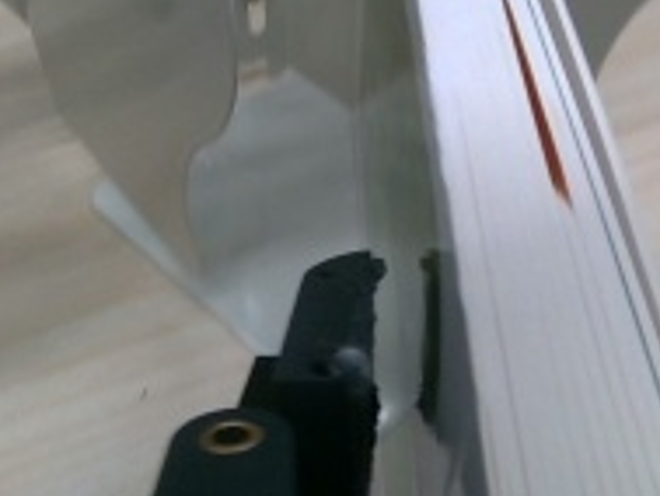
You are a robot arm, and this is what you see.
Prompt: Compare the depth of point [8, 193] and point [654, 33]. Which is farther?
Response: point [654, 33]

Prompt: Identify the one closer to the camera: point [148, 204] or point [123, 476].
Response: point [123, 476]

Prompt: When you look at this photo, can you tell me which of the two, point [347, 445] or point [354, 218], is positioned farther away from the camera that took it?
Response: point [354, 218]

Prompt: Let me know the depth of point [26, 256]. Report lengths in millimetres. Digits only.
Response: 219

